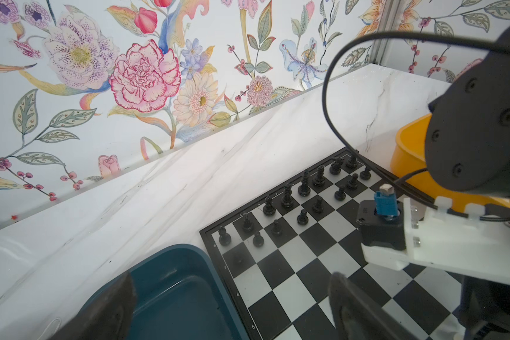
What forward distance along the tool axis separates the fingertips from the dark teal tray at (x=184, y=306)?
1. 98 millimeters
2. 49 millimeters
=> 1. 98 millimeters
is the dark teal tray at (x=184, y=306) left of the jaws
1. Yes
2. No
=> 1. Yes
